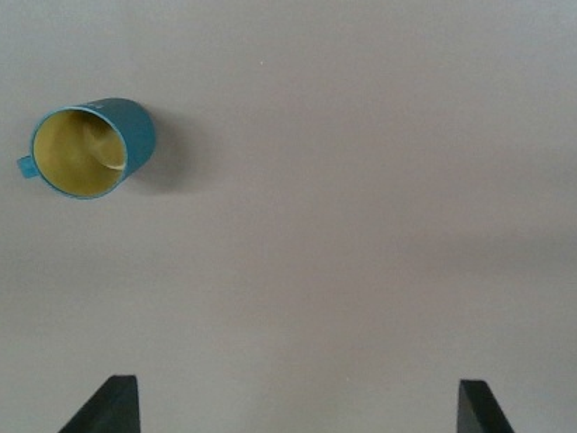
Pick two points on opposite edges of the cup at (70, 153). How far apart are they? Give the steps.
Real span ≈ 12.2 cm
Endpoints: (19, 164), (155, 137)
Span in the image = √((155 - 19)² + (164 - 137)²) = 139 px
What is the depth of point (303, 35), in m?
0.533
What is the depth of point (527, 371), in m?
0.651
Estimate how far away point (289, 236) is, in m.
0.593
